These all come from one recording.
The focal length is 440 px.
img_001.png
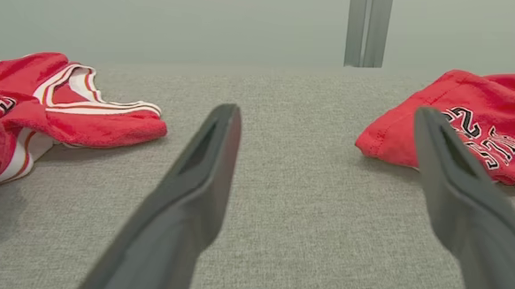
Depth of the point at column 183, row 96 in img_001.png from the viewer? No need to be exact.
43 cm

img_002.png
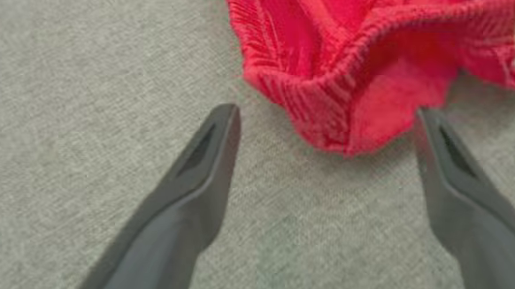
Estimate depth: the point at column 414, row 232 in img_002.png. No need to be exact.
13 cm

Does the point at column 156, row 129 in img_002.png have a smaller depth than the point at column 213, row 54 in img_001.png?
yes

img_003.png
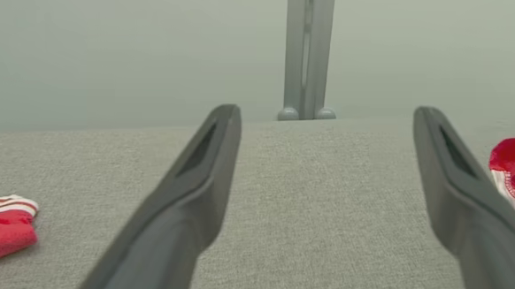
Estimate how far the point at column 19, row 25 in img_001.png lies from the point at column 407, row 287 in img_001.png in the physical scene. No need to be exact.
79 cm

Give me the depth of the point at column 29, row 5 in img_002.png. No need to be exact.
21 cm

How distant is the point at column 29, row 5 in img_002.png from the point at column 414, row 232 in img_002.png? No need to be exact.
19 cm

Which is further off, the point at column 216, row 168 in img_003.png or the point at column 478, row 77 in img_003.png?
the point at column 478, row 77 in img_003.png

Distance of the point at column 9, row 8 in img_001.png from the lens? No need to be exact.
77 cm

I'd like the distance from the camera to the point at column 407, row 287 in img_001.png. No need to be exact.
24 cm

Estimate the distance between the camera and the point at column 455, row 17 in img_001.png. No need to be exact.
76 cm

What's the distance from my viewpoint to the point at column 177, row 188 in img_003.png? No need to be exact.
8 cm

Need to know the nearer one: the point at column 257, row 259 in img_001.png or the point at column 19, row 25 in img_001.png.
the point at column 257, row 259 in img_001.png

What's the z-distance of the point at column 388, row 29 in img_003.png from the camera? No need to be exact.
73 cm

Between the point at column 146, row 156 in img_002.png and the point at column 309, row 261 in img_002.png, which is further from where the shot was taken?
the point at column 146, row 156 in img_002.png

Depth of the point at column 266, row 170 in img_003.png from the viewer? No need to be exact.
39 cm

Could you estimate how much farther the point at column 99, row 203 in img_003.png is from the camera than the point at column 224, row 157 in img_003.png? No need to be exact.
26 cm

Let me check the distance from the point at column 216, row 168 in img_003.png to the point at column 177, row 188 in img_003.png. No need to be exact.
1 cm

